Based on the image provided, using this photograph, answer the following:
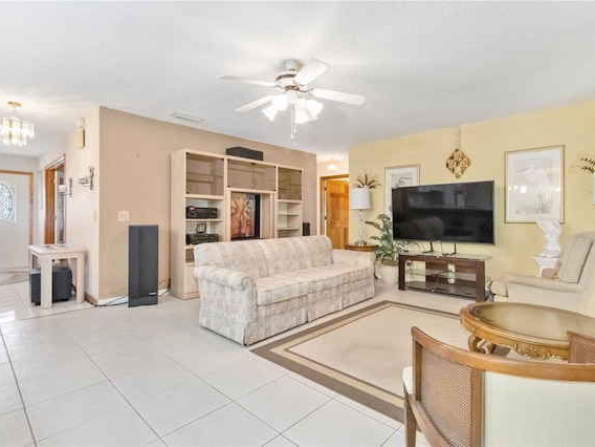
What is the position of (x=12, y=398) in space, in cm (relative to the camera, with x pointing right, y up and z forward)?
(-177, -108, 200)

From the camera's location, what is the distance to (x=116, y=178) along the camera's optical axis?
4.18m

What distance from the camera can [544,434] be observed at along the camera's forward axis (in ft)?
2.67

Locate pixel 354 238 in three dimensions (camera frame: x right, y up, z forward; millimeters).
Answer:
(1146, -302, 6167)

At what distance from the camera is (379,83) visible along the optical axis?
3229 mm

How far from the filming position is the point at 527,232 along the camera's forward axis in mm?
4131

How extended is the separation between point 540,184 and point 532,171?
19cm

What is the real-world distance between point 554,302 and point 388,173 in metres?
3.49

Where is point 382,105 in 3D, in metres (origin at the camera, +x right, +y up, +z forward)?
(1.08, 1.48, 3.88)

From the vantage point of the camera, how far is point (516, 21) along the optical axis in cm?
216

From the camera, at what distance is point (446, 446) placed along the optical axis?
3.23 feet

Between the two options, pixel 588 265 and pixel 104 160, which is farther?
pixel 104 160

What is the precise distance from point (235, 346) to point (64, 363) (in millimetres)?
1277

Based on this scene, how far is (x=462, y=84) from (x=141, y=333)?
413cm

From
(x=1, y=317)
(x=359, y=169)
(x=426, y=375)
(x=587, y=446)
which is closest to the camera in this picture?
(x=587, y=446)

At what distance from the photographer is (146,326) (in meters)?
3.26

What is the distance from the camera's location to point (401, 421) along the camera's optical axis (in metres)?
1.69

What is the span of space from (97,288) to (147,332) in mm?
1412

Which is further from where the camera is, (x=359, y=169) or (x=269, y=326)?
(x=359, y=169)

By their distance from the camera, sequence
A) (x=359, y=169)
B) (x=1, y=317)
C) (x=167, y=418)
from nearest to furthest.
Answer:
(x=167, y=418), (x=1, y=317), (x=359, y=169)

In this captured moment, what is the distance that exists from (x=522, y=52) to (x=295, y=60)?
192cm

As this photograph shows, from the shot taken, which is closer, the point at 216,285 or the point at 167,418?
the point at 167,418

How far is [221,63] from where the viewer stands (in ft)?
9.35
